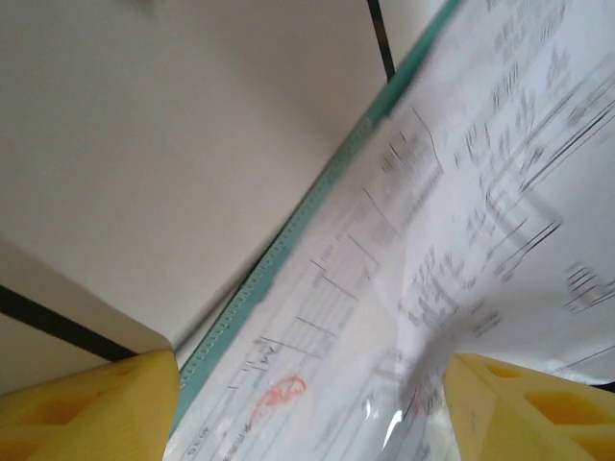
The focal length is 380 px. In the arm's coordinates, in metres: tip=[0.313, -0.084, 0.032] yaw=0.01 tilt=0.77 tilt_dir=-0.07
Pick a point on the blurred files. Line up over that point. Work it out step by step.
Blurred files: at (452, 241)
Going straight down, the gripper lands at: (254, 324)
Gap right in the image ~ 0.112 m
Gap up in the image ~ -0.017 m, ignoring height (the point only appears above the landing spot because of the viewpoint)
Image right, in the arm's axes = (cos(yaw), sin(yaw)) = (cos(0.01), sin(0.01)) = (1.000, 0.010)
Image up, in the arm's axes = (-sin(yaw), cos(yaw)) = (-0.010, 1.000)
Move = gap right * image right + gap up * image up = 0.112 * (1.000, 0.010) + (-0.017) * (-0.010, 1.000) = (0.112, -0.016) m
Target = tip + move = (0.313, -0.084) + (0.112, -0.016) = (0.425, -0.100) m
Length of the move = sqrt(0.112**2 + (-0.016)**2) = 0.113 m
Lined up before the move (within 0.02 m)? 0.113 >= 0.02, so no
